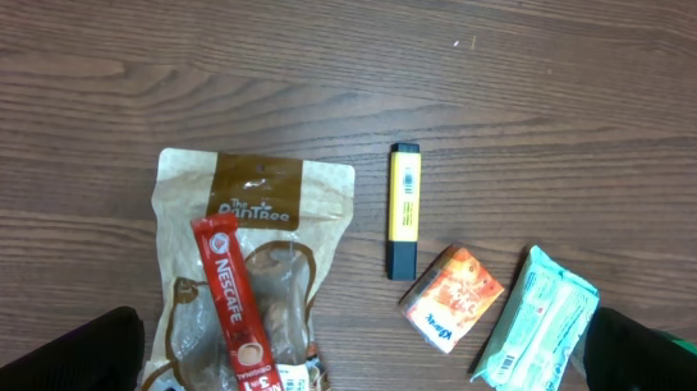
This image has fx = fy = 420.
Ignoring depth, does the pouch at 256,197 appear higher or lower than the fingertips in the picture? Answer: Higher.
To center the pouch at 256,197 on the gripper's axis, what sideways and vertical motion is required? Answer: Left by 8.0 cm, down by 8.1 cm.
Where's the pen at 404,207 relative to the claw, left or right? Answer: Right.
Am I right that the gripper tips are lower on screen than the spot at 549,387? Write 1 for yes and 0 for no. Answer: 0.
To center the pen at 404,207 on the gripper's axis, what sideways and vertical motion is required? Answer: Right by 3.9 cm, down by 9.9 cm.
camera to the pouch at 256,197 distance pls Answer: 32.7 cm.
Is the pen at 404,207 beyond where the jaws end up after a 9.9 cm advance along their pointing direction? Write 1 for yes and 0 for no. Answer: 1
